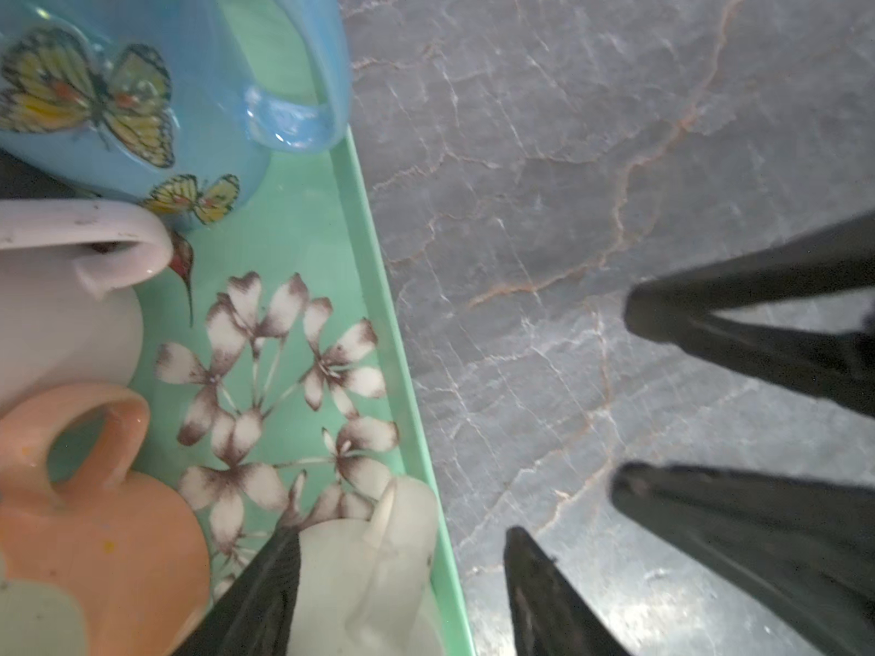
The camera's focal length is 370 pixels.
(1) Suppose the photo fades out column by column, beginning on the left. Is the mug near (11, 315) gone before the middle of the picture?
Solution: Yes.
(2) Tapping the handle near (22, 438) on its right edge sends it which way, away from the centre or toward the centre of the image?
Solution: Away from the centre.
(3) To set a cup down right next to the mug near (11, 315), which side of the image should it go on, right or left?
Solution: Left.
